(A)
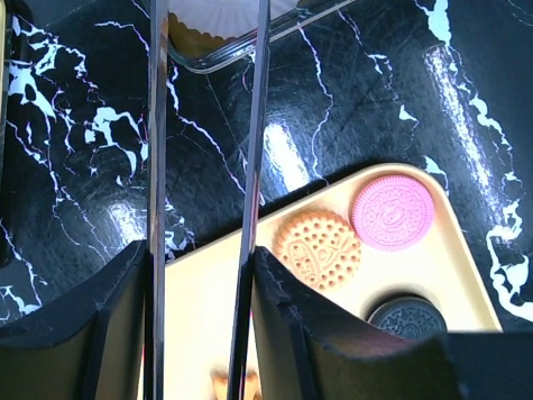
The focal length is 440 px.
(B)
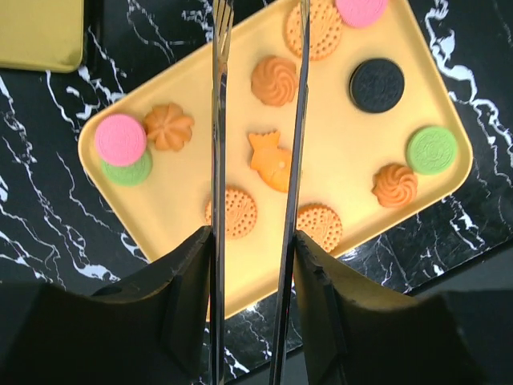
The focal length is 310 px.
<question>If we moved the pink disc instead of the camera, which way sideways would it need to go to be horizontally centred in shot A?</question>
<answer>Left.</answer>
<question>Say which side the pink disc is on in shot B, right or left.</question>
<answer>Left.</answer>
